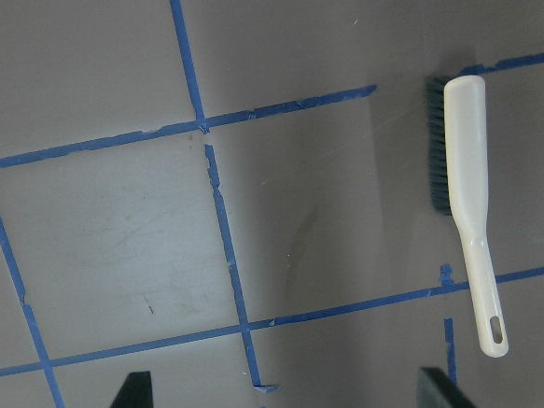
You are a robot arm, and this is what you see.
[request] How far are the gripper fingertips from the brush handle @ (466, 145), in metres? A rough figure will do.
[reply] about 0.35 meters
